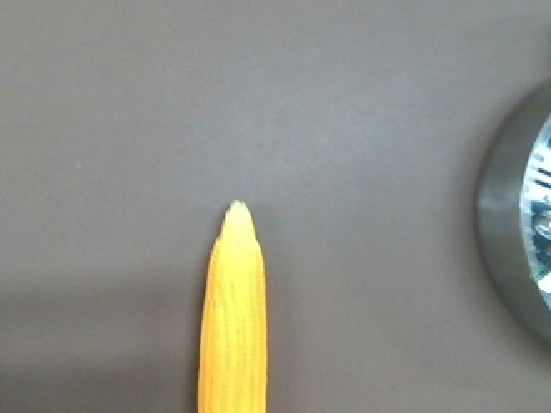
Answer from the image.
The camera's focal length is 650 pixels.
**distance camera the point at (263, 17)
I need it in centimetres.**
approximately 49.2 cm

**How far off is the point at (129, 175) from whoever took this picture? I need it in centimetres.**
approximately 48.5 cm

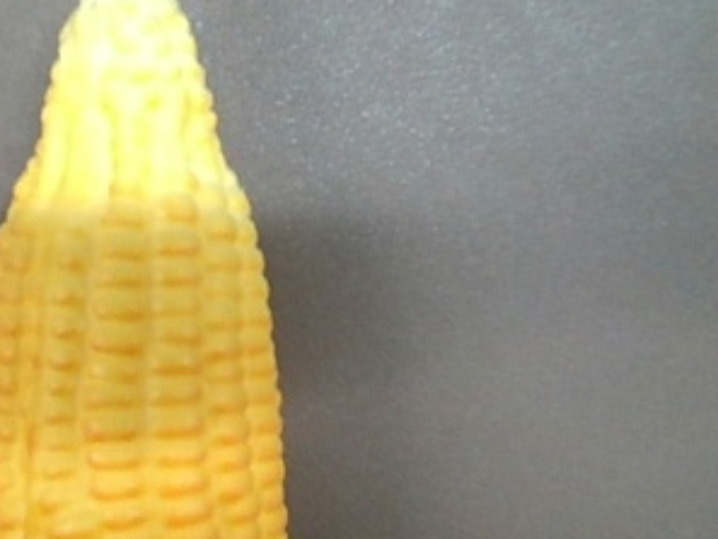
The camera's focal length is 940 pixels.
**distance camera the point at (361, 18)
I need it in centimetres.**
approximately 14.6 cm

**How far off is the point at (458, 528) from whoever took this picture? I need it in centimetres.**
approximately 15.6 cm

